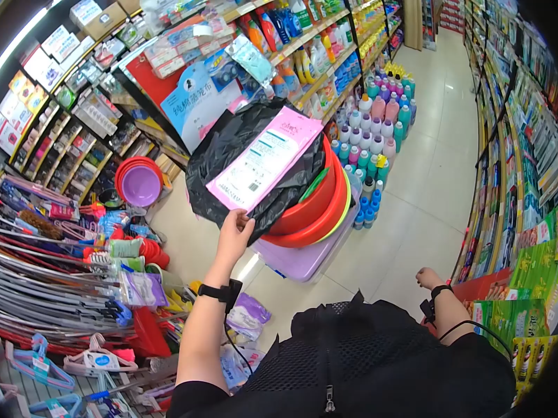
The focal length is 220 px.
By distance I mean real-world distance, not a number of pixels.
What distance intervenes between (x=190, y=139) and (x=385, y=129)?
4.554 ft

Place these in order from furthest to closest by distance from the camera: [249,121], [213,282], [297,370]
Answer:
[249,121], [213,282], [297,370]

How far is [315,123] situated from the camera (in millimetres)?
663

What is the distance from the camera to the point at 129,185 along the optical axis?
1977 millimetres

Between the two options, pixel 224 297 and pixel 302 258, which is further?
pixel 302 258

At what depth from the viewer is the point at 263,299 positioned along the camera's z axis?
1459 mm

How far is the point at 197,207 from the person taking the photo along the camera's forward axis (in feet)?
2.164

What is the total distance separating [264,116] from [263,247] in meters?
0.632

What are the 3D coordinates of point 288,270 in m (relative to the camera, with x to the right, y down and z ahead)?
(0.051, 0.297, 1.019)

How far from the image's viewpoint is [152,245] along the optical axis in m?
1.671

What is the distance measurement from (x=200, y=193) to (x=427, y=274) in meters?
0.755

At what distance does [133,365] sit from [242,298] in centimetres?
89.6

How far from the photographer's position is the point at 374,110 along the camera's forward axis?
4.917 ft

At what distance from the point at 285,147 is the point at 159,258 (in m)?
1.635

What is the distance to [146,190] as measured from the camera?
2.033m

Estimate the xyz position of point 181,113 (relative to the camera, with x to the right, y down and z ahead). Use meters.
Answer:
(-0.291, -0.290, 0.554)

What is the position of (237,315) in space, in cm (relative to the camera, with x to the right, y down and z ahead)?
(-27.6, 74.3, 134.4)

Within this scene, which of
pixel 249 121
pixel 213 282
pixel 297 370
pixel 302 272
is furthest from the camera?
pixel 302 272

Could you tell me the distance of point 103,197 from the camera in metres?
1.906

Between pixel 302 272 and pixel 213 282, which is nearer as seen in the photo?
pixel 213 282

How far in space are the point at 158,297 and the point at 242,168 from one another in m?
1.081

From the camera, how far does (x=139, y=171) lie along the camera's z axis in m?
2.007

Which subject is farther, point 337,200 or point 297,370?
point 337,200
